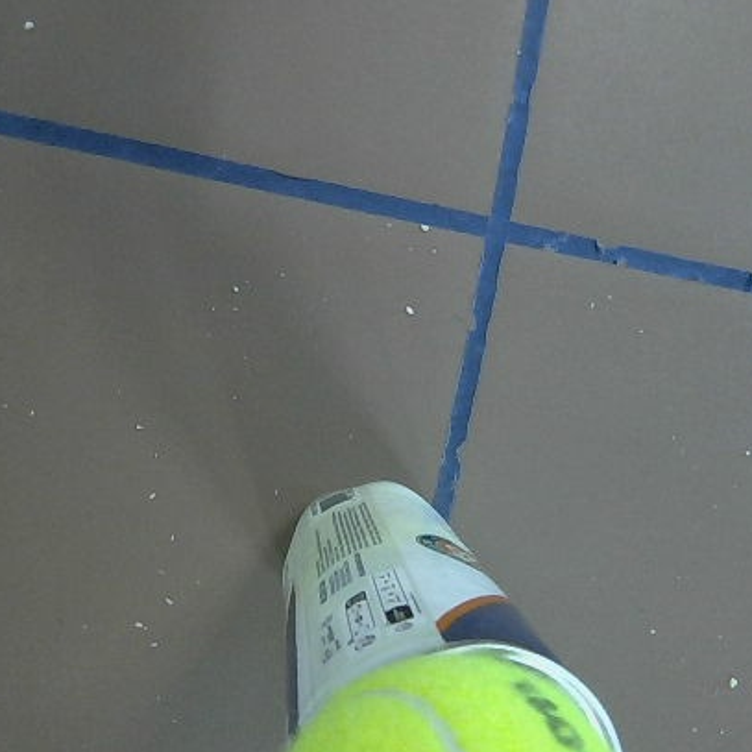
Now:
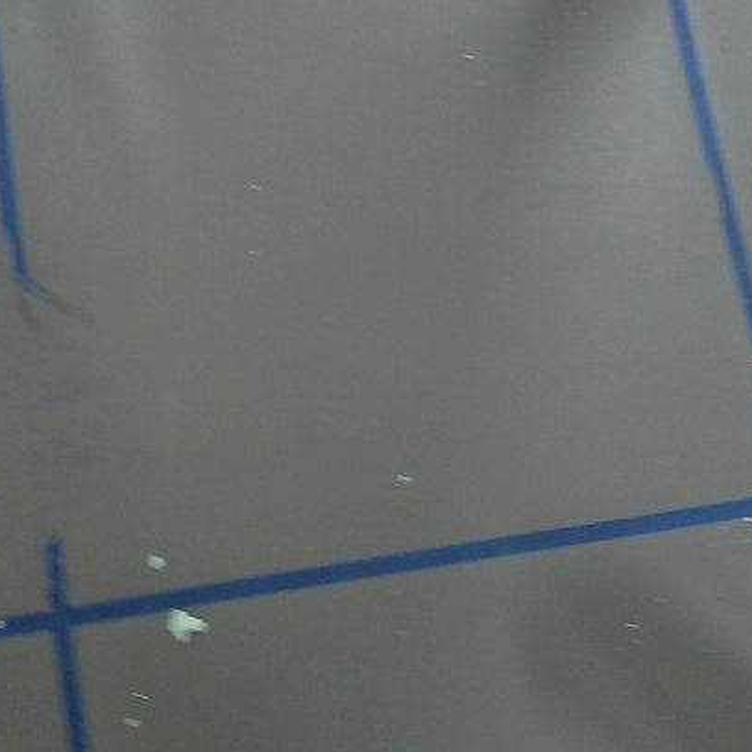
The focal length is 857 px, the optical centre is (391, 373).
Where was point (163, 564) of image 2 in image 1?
out of view
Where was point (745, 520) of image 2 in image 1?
[420, 226]
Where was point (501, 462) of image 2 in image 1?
[155, 47]
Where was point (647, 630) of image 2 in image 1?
[256, 302]
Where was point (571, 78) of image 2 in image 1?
out of view
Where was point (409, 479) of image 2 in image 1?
[30, 25]
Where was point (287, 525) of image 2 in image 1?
out of view
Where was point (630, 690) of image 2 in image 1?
[211, 358]
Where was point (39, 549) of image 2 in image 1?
out of view
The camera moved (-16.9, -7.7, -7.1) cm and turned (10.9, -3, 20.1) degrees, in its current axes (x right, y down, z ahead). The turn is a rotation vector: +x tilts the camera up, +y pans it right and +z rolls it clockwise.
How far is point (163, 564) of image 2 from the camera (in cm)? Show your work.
Same point in image 1: out of view, so can't triangulate
Estimated depth ≈ 43.9 cm
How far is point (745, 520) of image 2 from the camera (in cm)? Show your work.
Same point in image 1: (420, 226)
Lens distortion: small
With the camera's turn undone = (420, 226) rotated by (-10.9, 3, -20.1) degrees = (440, 378)
Disparity in x = 440 - 745 = -305 px
Pixels from centre = 440 - 391 = 49 px
Depth = (focal length * move right - pixels from centre * move ahead) / disparity = (857 * (-16.9) - 49 * (-7.1)) / (-305) = (-14483.3 - (-347.9)) / (-305) = -14135.4 / (-305) = 46.3 cm
